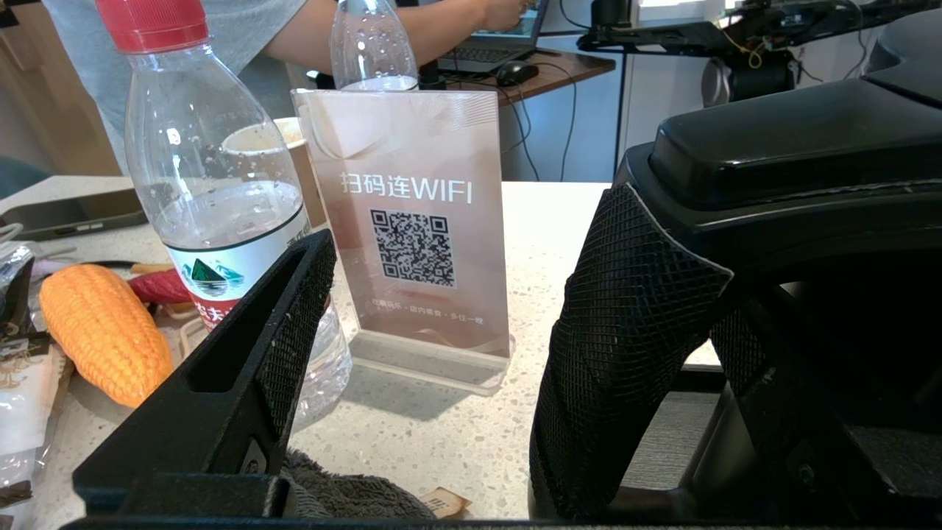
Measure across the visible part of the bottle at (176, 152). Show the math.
Actual size ≈ 5.7 cm
Endpoints: (131, 177), (260, 106)
Size in the image = sqrt((260 - 131)^2 + (177 - 106)^2) = 147 px
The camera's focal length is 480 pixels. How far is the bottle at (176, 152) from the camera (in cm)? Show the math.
Distance = focal length * actual size / size in the image = 480 * 5.7 / 147 = 18.6 cm
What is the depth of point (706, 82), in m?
1.231
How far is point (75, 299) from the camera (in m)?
0.295
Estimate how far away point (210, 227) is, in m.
0.193
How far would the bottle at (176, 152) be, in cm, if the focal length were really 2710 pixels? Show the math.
Distance = focal length * actual size / size in the image = 2710 * 5.7 / 147 = 105.1 cm
